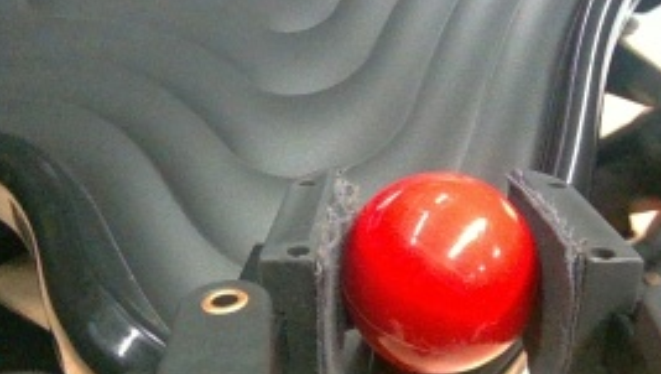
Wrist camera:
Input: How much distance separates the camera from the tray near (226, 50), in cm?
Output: 19.2 cm
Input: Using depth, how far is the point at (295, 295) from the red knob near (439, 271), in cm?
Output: 2.1 cm
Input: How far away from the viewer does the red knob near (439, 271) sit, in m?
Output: 0.077 m
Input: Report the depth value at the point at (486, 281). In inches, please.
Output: 3.0 in
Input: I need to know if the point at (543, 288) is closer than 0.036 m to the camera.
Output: No
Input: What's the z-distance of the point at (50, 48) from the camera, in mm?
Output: 201 mm
